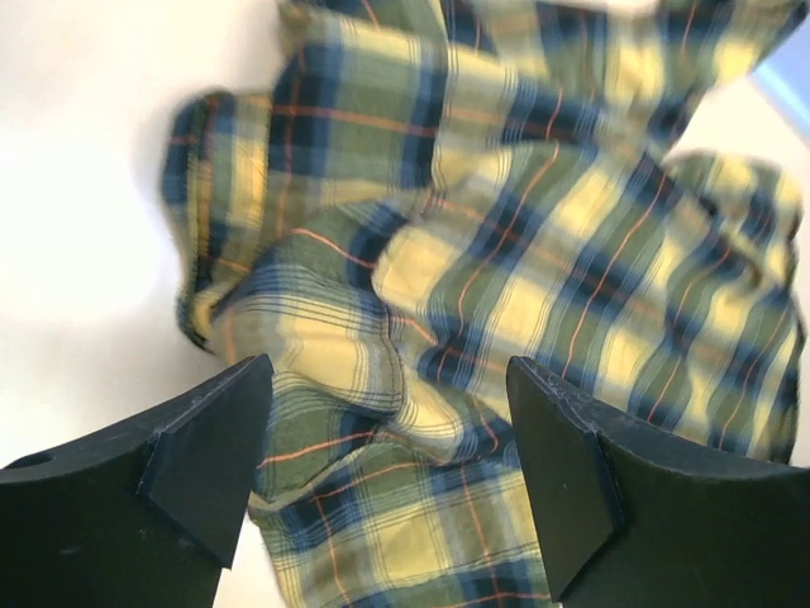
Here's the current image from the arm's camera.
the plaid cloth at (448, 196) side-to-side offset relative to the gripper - 34 millimetres to the right
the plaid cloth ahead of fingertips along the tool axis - 189 millimetres
